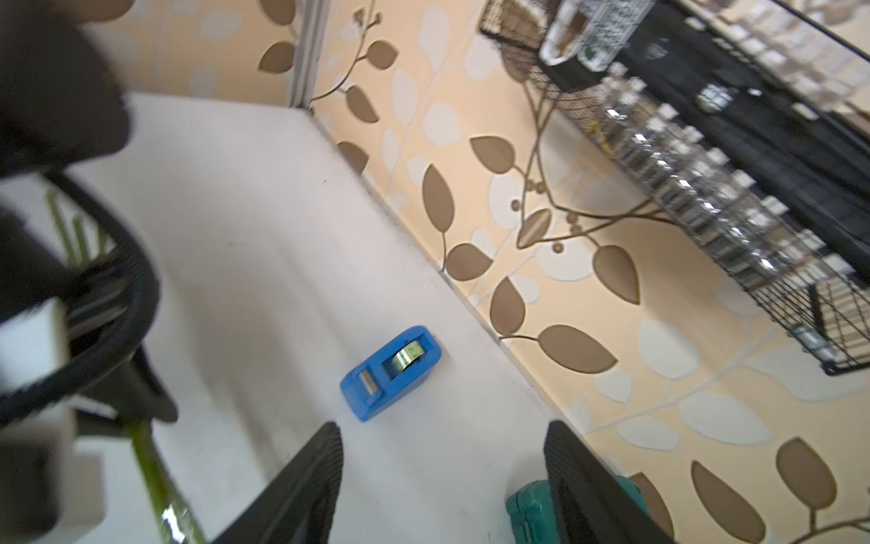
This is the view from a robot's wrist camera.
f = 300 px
Find the true width of the blue tape dispenser. In metres, please. Reply in plain English.
I'd estimate 0.056 metres.
Before I go further, how long is the blue tape dispenser? In metres, please. Reply in plain English.
Estimated 0.122 metres.
For this image, determine the depth of the blue tape dispenser. In metres, please. Reply in plain English.
Looks like 0.356 metres.
